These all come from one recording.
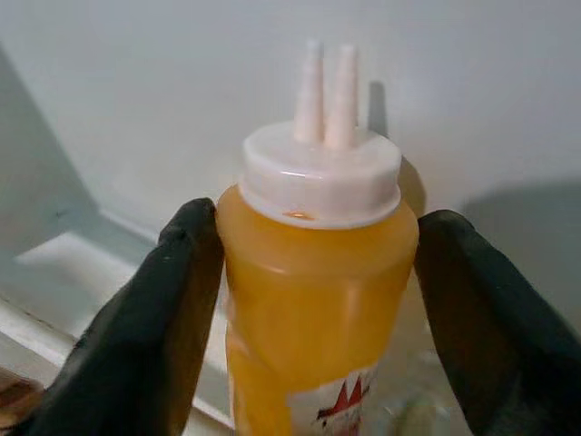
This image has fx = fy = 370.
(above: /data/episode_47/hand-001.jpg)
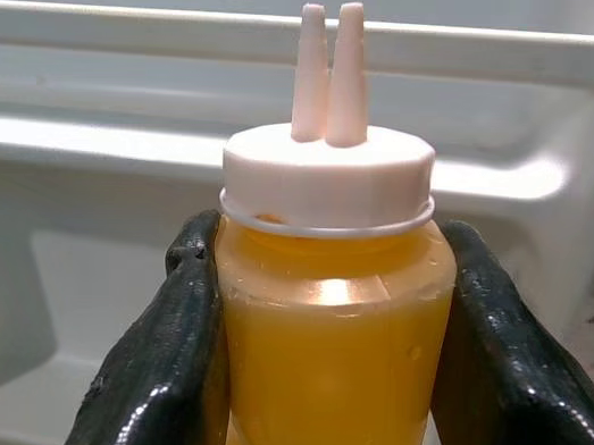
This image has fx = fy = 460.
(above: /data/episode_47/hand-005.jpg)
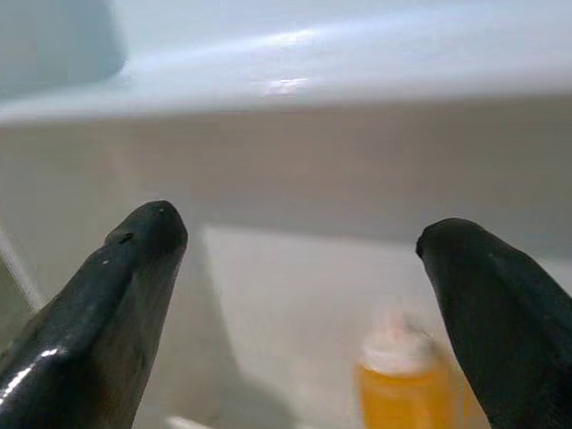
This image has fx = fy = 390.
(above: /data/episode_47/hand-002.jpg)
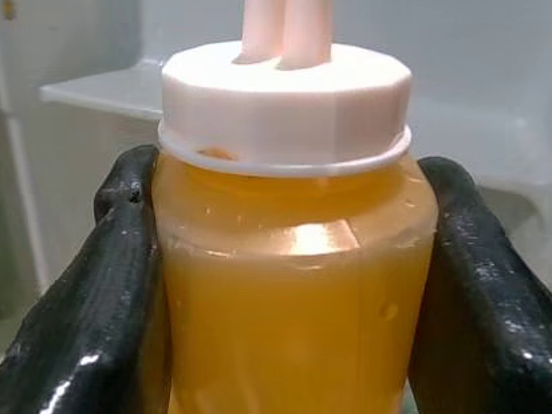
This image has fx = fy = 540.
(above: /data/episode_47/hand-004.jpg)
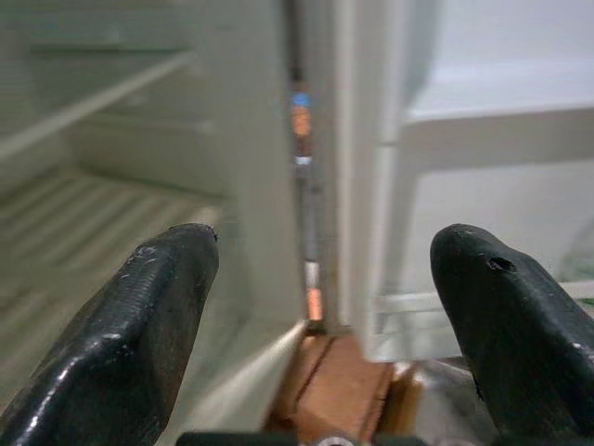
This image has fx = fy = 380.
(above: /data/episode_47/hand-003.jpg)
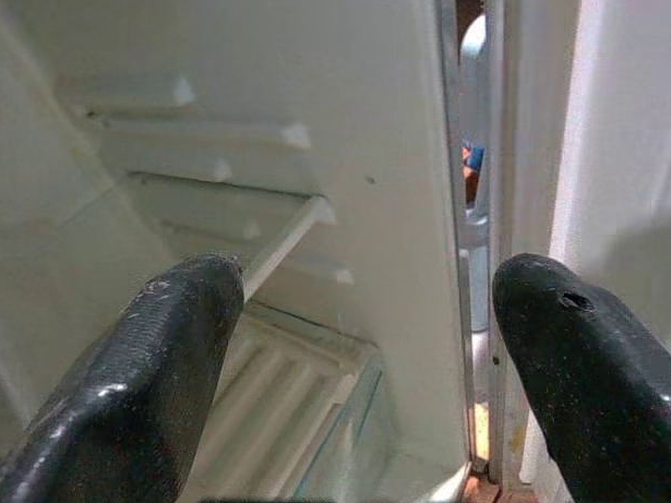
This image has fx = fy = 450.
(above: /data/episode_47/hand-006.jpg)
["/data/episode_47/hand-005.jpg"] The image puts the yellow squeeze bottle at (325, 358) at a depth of 64 mm.
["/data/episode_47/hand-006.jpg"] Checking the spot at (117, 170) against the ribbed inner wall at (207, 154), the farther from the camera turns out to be the spot at (117, 170).
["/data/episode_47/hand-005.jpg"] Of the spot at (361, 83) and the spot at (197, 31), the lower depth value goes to the spot at (361, 83).
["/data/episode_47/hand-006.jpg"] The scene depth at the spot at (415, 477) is 533 mm.
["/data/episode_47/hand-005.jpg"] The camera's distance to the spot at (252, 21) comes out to 131 mm.
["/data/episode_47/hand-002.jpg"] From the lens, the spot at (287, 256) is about 199 mm away.
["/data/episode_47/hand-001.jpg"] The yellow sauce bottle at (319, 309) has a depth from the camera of 71 mm.
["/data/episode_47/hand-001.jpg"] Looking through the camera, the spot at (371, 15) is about 79 mm away.
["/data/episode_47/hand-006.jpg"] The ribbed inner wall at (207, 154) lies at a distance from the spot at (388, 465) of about 435 mm.
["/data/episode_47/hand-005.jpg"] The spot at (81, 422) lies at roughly 56 mm from the camera.
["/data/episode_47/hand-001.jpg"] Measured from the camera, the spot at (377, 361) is 88 mm away.
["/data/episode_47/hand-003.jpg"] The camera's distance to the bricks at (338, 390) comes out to 572 mm.
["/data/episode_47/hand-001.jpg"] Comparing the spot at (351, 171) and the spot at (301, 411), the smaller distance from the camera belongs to the spot at (351, 171).
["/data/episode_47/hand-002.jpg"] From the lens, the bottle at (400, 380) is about 168 mm away.
